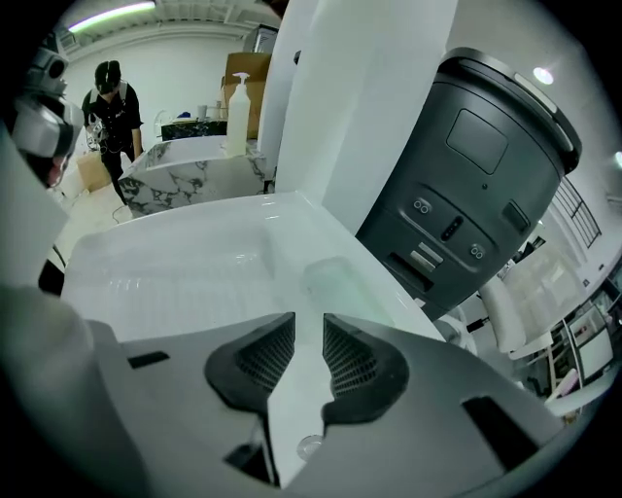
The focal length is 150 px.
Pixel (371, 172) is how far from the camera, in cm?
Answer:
31.4
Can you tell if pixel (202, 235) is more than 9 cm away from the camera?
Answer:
Yes
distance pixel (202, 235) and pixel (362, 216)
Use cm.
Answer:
43.4
